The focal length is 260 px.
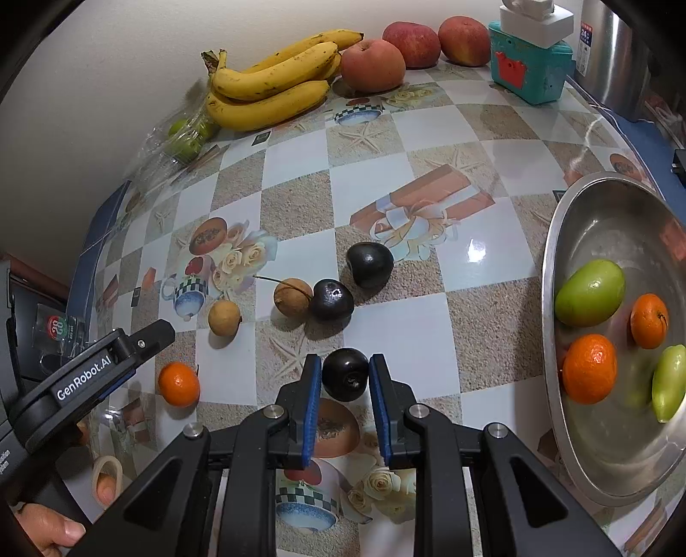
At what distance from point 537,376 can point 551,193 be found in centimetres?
13.4

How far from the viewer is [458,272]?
5.97 inches

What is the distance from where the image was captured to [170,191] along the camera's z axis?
0.950ft

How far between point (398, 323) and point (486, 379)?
0.063 metres

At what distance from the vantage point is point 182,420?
181 mm

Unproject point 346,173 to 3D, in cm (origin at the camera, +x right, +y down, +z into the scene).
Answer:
(0.4, -9.9, 19.9)

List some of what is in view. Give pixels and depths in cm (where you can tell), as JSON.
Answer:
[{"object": "patterned tablecloth", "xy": [429, 326], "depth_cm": 14.8}, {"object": "steel bowl", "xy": [600, 202]}, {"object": "teal box", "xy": [530, 64]}, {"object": "dark round plum", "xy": [345, 377], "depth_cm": 12.3}, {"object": "tangerine", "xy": [179, 384], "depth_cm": 16.0}]

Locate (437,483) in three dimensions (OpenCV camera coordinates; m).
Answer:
(0.022, 0.044, 0.047)

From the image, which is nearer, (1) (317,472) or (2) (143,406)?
(1) (317,472)

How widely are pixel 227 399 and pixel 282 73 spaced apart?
0.323 meters

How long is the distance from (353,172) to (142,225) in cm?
30.8

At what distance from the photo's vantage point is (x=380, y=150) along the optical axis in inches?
7.73

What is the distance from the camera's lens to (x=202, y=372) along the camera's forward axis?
0.188 m

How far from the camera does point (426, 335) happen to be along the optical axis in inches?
5.81

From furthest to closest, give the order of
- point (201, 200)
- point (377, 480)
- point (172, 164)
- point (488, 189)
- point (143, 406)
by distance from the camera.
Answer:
1. point (172, 164)
2. point (201, 200)
3. point (143, 406)
4. point (488, 189)
5. point (377, 480)

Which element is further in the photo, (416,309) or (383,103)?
(383,103)

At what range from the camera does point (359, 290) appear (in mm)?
168

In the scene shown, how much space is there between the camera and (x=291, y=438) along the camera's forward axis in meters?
0.069
